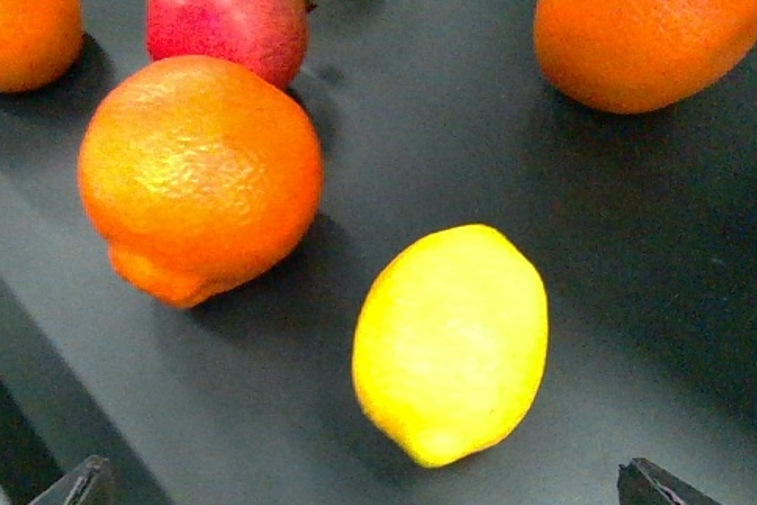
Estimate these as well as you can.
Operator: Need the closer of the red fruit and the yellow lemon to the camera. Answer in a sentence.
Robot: Of the red fruit and the yellow lemon, the camera is closer to the yellow lemon.
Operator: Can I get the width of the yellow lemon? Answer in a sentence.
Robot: Measured across, the yellow lemon comes to 7.7 cm.
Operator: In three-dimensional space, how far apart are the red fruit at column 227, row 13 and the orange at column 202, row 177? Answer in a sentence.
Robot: The orange lies at a distance from the red fruit of about 12.0 cm.
